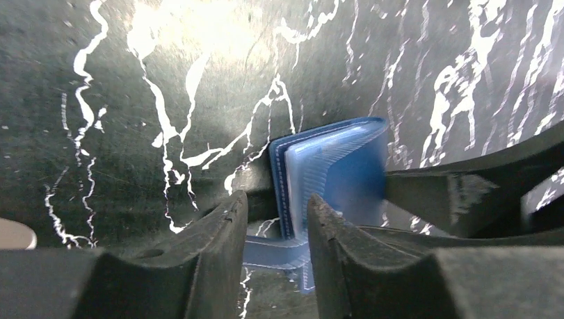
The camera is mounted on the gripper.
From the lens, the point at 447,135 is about 10.2 inches away.
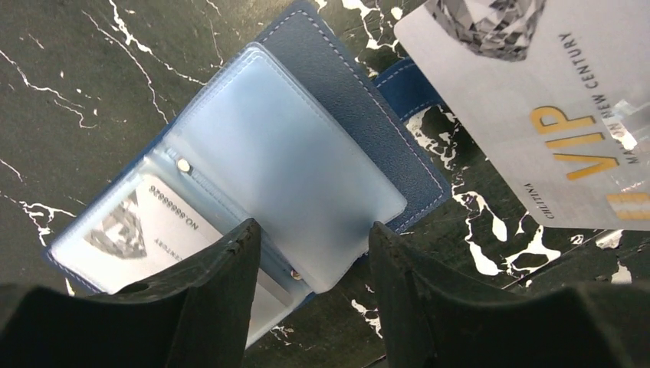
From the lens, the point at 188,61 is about 4.9 inches away.
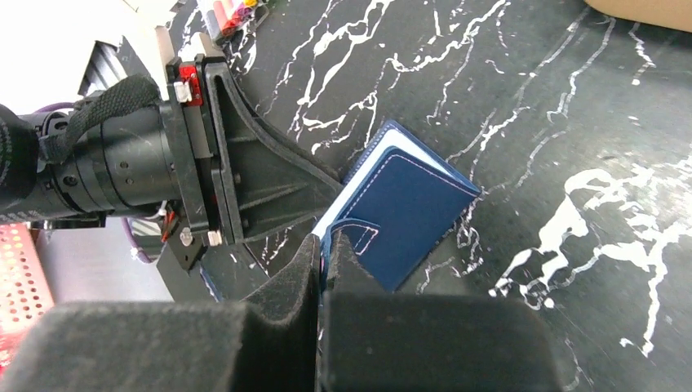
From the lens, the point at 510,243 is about 8.0 inches away.
